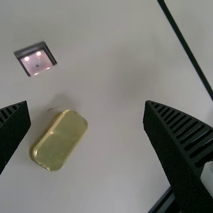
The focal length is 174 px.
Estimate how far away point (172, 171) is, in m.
0.089
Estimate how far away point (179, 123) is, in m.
0.095
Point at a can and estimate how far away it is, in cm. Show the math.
Location: (60, 141)
Opposite edges: (40, 165), (76, 112)
Size in the image = √((76 − 40)² + (165 − 112)²) = 64 px
True size ≈ 9.2 cm
Depth = focal length × true size / size in the image = 174 × 9.2 / 64 = 25.0 cm
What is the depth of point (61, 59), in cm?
33.7
